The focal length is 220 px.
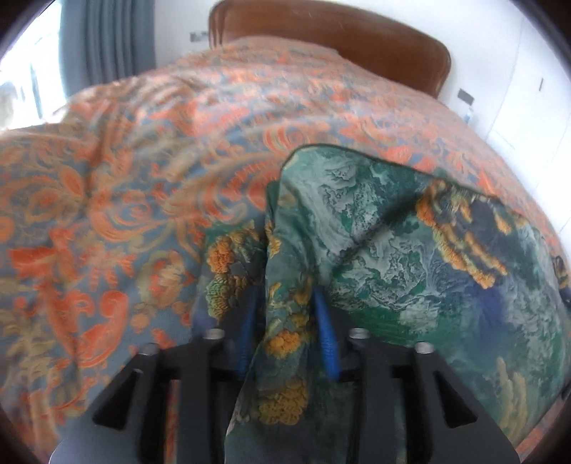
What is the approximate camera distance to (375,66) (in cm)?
106.5

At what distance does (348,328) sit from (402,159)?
10.68 inches

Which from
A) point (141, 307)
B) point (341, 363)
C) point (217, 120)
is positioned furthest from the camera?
point (217, 120)

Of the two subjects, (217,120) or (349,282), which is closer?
(349,282)

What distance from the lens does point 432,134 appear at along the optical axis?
1.323ft

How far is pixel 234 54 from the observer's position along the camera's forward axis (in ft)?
2.71

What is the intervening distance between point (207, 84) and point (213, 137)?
0.41m

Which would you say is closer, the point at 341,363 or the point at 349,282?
the point at 341,363

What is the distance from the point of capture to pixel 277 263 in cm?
11.0

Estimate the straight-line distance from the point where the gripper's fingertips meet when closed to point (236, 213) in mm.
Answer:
73

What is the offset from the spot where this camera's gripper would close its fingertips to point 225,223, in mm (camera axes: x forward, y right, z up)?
(23, -43, 43)

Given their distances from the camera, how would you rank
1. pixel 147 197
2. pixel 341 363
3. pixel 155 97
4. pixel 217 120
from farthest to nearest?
1. pixel 155 97
2. pixel 217 120
3. pixel 147 197
4. pixel 341 363

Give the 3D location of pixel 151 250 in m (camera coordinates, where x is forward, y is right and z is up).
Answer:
(0.137, -0.096, -0.010)

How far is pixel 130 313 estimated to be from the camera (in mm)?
111

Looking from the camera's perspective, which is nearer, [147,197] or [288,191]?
[288,191]

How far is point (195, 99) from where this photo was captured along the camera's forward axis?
0.35 m

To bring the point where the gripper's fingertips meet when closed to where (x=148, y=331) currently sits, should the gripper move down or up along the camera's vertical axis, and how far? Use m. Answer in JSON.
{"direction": "down", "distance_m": 0.024}

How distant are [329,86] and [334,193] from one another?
582 mm

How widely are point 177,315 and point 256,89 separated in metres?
0.47

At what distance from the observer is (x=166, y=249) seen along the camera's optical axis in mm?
138

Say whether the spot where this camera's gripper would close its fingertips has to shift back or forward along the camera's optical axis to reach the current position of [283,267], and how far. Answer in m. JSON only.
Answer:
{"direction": "back", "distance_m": 0.022}

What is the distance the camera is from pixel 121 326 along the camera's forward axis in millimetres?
104

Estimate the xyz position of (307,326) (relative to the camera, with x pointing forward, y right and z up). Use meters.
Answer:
(0.094, 0.010, -0.042)

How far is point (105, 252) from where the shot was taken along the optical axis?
5.27 inches

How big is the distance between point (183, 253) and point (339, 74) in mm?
1036

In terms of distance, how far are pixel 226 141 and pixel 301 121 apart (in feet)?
0.37

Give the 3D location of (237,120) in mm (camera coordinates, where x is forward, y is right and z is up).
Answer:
(266, -64, 157)
